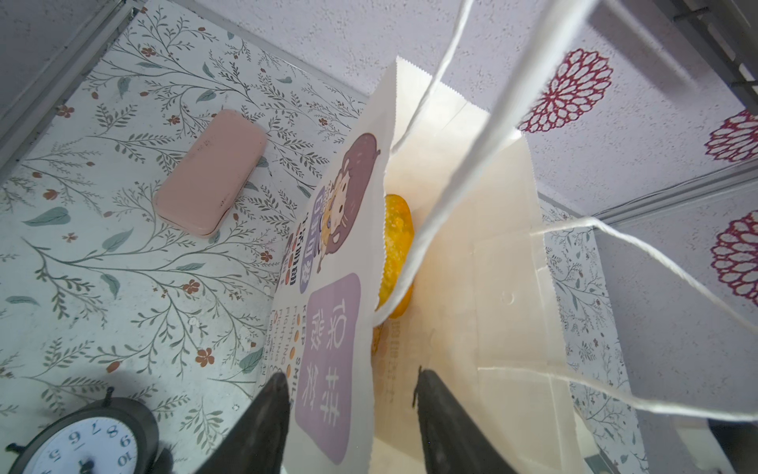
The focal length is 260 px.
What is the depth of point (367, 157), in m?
0.130
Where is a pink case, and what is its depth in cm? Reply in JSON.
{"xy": [209, 172], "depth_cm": 32.8}
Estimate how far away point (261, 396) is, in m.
0.079
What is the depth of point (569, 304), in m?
0.600
